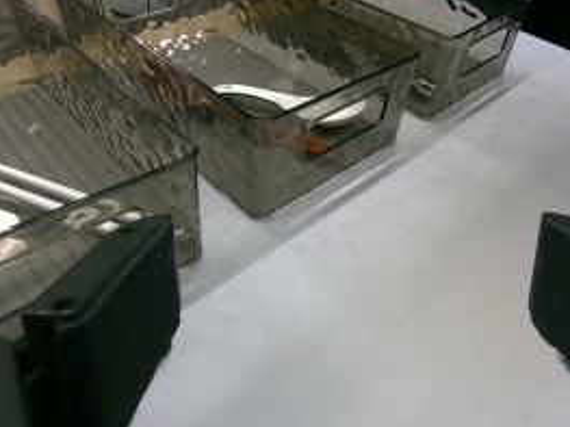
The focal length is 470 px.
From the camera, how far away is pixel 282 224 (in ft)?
1.003

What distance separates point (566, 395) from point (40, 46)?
1.348 ft

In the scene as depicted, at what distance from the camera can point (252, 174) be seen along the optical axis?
0.280m

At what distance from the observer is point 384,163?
35.7 centimetres

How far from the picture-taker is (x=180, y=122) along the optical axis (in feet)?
1.047

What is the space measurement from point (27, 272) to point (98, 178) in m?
0.081

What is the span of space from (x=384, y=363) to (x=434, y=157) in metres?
0.189

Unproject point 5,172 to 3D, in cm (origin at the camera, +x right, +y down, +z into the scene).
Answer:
(-17.5, -2.6, 30.7)

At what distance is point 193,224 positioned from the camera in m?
0.259

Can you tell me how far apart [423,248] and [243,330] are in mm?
126

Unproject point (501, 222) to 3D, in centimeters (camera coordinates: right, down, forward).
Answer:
(15.1, 0.6, 31.7)

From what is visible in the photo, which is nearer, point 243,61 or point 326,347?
point 326,347

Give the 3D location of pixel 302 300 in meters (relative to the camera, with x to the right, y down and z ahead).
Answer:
(0.010, 0.048, 0.264)

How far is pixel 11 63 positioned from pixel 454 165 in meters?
0.362

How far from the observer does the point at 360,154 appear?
0.348 metres

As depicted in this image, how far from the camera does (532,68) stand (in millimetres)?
496

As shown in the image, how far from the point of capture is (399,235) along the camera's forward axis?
0.995 ft

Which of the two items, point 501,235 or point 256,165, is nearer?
point 256,165

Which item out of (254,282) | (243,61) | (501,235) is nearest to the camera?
(254,282)

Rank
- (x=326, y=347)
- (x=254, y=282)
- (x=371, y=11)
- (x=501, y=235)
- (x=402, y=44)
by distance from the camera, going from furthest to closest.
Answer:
(x=371, y=11)
(x=402, y=44)
(x=501, y=235)
(x=254, y=282)
(x=326, y=347)

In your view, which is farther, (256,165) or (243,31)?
(243,31)

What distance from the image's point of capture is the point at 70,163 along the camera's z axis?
333mm
